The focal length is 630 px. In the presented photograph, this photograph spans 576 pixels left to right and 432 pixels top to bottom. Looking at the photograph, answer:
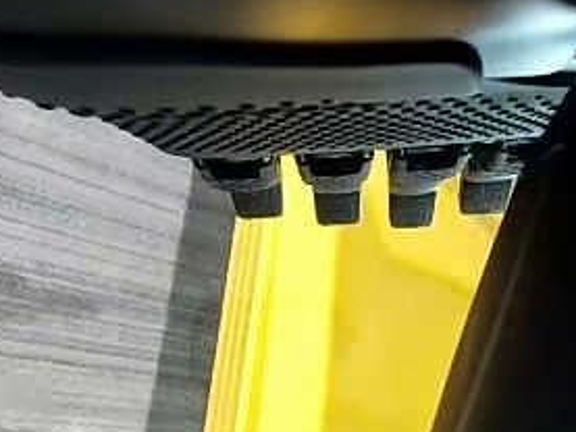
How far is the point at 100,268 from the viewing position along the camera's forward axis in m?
0.69

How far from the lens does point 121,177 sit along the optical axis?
0.72 metres

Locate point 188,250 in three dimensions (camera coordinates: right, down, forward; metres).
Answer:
(-0.116, 0.041, 0.762)

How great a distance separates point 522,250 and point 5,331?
63.5 cm

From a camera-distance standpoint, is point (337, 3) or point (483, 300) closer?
point (337, 3)

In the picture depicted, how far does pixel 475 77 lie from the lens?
0.07 m

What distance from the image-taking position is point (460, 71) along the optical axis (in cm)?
6.5

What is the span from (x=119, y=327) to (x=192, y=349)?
0.310ft

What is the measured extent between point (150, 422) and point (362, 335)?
256mm

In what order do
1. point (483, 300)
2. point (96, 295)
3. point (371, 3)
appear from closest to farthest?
point (371, 3)
point (483, 300)
point (96, 295)

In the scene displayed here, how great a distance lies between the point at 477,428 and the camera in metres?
0.08

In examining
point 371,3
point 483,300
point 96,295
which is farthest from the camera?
point 96,295

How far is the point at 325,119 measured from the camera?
8.7 cm

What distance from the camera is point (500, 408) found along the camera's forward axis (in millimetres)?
75

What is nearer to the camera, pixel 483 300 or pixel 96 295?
pixel 483 300

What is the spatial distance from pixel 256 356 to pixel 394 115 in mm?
493

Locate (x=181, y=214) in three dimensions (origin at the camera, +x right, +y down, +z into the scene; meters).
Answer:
(-0.124, -0.001, 0.763)

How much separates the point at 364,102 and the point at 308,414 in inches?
21.08

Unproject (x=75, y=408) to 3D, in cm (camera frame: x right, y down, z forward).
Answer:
(-20.9, 19.2, 65.8)

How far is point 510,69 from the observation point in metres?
0.07

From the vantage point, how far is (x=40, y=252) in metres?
0.65

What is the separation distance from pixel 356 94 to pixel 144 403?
686 mm
